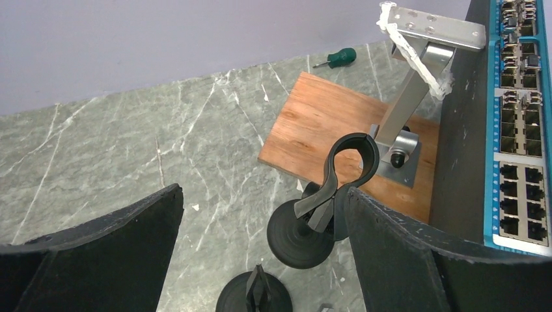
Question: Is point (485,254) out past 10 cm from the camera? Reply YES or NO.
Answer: NO

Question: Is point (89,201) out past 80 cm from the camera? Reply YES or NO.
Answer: NO

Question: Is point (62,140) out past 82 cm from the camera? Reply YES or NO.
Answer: NO

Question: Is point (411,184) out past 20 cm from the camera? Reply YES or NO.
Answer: YES

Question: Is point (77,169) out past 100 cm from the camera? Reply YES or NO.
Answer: NO

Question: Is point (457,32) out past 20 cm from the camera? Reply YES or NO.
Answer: YES

